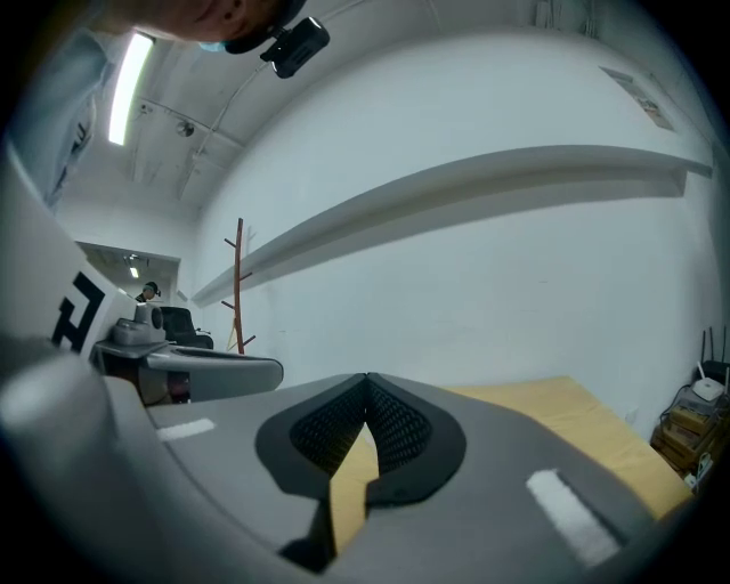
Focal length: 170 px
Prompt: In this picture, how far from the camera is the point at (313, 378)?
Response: I'd estimate 820 mm.

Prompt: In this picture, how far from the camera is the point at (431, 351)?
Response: I'd estimate 574 mm.

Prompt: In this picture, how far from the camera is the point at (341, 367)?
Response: I'd estimate 743 mm.

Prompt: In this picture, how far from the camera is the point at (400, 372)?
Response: I'd estimate 617 mm.

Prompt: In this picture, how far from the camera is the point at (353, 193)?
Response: I'd estimate 593 mm.

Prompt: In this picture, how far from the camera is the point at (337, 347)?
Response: I'd estimate 762 mm.

